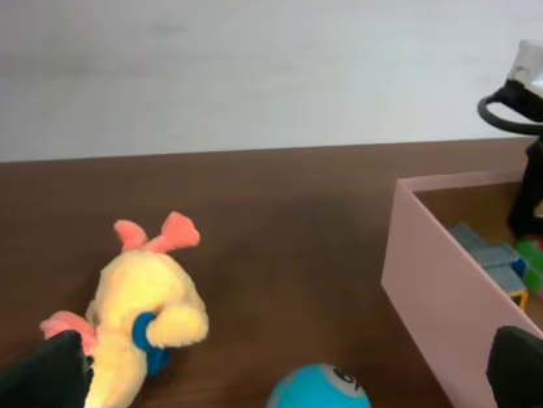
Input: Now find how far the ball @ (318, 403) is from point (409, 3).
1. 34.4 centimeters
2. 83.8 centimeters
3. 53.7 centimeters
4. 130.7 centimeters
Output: 3.
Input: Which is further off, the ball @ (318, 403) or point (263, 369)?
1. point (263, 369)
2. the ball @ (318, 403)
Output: 1.
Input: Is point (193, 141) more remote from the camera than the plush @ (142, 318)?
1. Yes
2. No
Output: 1.
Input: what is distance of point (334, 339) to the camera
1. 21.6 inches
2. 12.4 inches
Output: 2.
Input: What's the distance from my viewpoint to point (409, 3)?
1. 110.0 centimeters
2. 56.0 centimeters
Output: 2.
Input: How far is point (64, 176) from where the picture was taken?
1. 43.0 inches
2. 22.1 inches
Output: 2.
